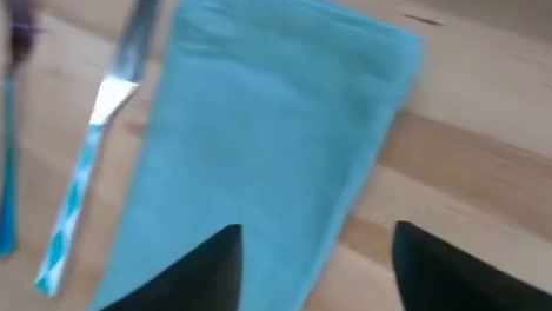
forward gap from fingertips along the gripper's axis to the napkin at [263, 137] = 9 cm
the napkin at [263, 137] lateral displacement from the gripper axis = left: 2 cm
